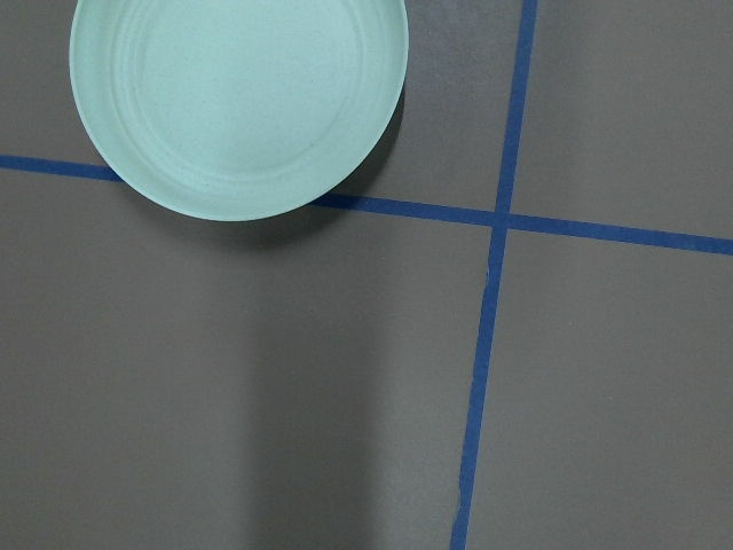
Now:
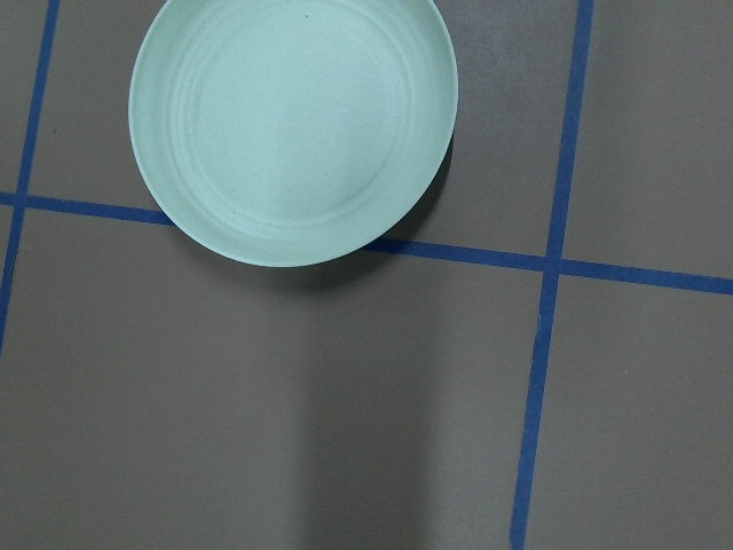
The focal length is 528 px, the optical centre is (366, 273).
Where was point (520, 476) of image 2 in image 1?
[469, 425]
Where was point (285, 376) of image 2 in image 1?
[237, 333]
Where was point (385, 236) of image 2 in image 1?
[336, 191]
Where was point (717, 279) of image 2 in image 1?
[657, 232]
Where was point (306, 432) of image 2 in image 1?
[259, 388]
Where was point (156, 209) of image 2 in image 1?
[101, 163]
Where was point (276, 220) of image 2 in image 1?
[226, 175]
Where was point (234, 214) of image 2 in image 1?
[182, 169]
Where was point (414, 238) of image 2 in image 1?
[365, 194]
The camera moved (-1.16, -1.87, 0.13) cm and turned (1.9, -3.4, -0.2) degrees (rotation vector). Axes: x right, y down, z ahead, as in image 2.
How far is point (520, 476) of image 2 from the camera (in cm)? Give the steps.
Same point in image 1: (469, 425)
Lens distortion: small
Corrected for the turn = (469, 425) rotated by (-1.9, 3.4, 0.2) degrees = (503, 447)
Disparity in y = 447 - 476 = -29 px
Pixels from centre = 447 - 273 = 174 px
Depth = (focal length * move down - pixels from centre * move ahead) / disparity = (528 * (-1.87) - 174 * 0.13) / (-29) = (-987.36 - 22.62) / (-29) = -1009.98 / (-29) = 34.8 cm
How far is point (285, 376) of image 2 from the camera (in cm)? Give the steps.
Same point in image 1: (237, 333)
Lens distortion: small
Corrected for the turn = (237, 333) rotated by (-1.9, 3.4, 0.2) degrees = (269, 350)
Disparity in y = 350 - 376 = -26 px
Pixels from centre = 350 - 273 = 77 px
Depth = (focal length * move down - pixels from centre * move ahead) / disparity = (528 * (-1.87) - 77 * 0.13) / (-26) = (-987.36 - 10.01) / (-26) = -997.37 / (-26) = 38.4 cm
